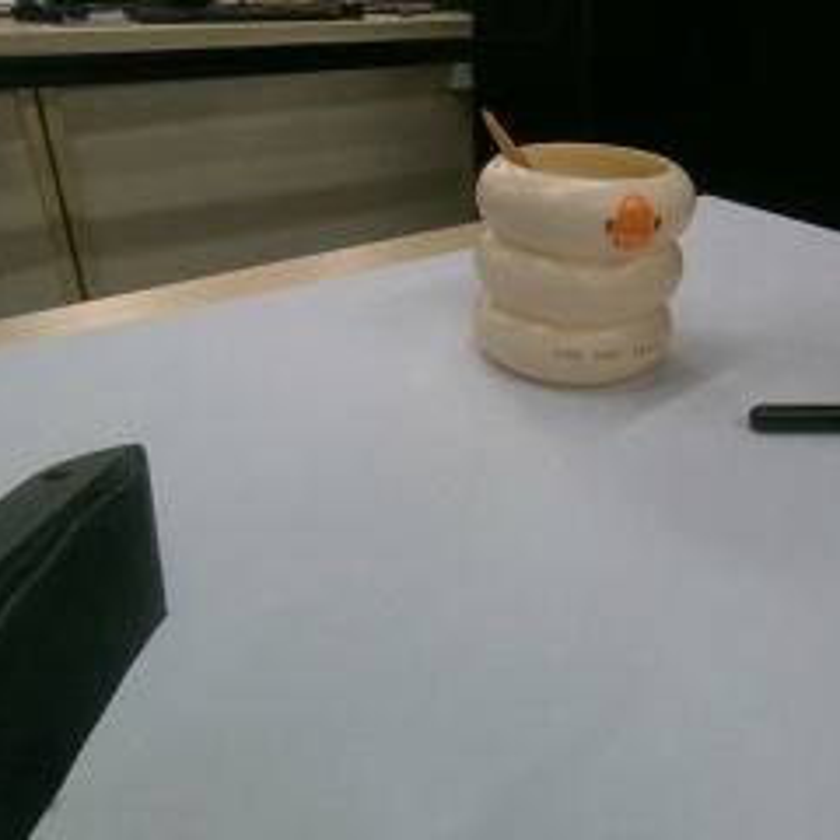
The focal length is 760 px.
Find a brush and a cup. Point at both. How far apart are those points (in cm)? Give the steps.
Brush: at (834, 414), depth ≈ 34.2 cm
Cup: at (572, 260), depth ≈ 34.0 cm
Gap across the image ≈ 13.8 cm
Depth gap = 34.2 - 34.0 = 0.2 cm
Distance = √(gap across the image² + depth gap²) = √(13.8² + 0.2²) = 13.8 cm
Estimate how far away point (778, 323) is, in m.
0.445
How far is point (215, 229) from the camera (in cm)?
159.9
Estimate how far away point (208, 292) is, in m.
0.522
